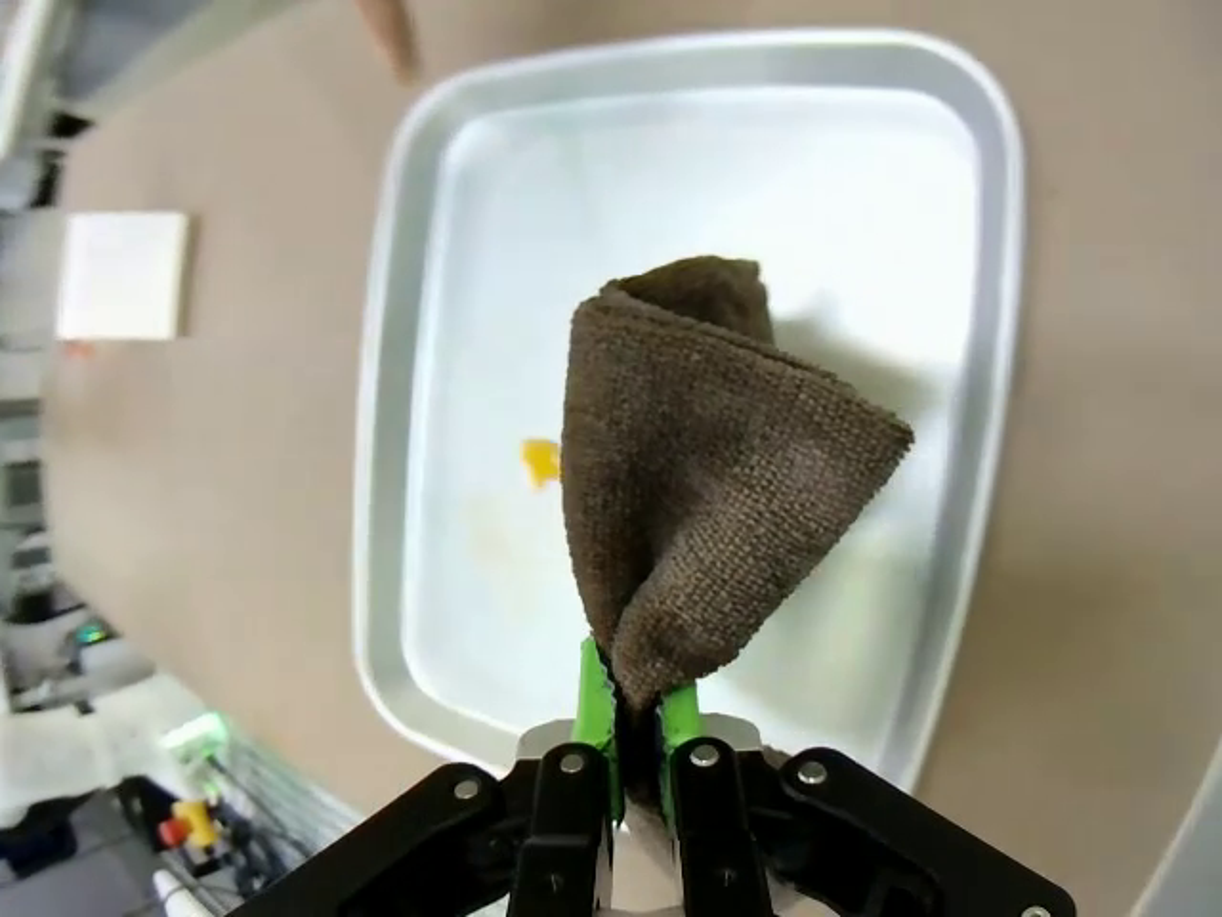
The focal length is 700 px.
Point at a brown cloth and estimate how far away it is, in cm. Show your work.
Position in the image: (722, 459)
Edges: (569, 351), (792, 591)
Span in pixels = sqrt((792 - 569)^2 + (591 - 351)^2) = 328 px
Real span: about 5.9 cm
Distance = focal length * real span / span in pixels = 700 * 5.9 / 328 = 12.6 cm
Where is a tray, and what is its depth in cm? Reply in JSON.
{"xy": [850, 161], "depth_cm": 23.0}
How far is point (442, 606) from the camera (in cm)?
35.1
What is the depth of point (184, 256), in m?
0.503
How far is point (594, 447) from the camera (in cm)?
12.5
